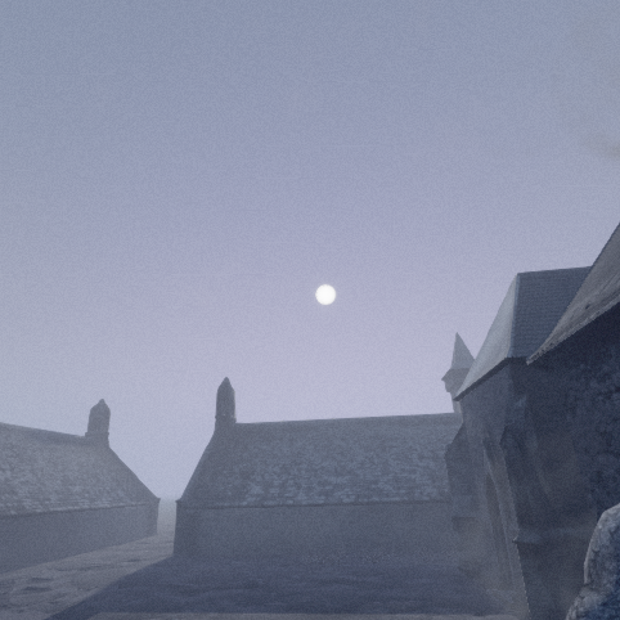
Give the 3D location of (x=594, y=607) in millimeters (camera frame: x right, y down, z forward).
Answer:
(2748, 2899, 3925)

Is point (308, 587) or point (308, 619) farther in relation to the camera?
point (308, 587)

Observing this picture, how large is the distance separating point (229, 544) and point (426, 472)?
1371cm

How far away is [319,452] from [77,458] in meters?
21.3

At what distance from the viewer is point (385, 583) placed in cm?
1679

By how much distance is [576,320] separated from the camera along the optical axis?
9760mm

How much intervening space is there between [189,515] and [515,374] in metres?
22.3

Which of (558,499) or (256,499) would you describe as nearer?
(558,499)

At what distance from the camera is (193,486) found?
1098 inches

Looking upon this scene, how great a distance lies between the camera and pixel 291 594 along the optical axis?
1528cm

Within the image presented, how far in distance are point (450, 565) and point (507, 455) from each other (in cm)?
1192

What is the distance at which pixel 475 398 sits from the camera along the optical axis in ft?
56.7

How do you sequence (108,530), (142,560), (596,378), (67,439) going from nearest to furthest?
(596,378), (142,560), (108,530), (67,439)

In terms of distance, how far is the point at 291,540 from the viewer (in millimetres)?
25044

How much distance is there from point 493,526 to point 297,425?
20.3 meters

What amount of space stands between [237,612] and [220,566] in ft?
30.1

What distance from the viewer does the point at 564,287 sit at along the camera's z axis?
1711cm

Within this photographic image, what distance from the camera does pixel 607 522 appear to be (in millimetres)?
4443

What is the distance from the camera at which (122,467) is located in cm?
3972

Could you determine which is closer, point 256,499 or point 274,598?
point 274,598

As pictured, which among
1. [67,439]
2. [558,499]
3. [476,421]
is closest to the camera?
[558,499]

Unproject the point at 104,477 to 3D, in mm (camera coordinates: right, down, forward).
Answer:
(-18203, 14982, 34857)

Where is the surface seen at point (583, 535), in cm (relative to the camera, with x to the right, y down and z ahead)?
(758, 634, 1141)
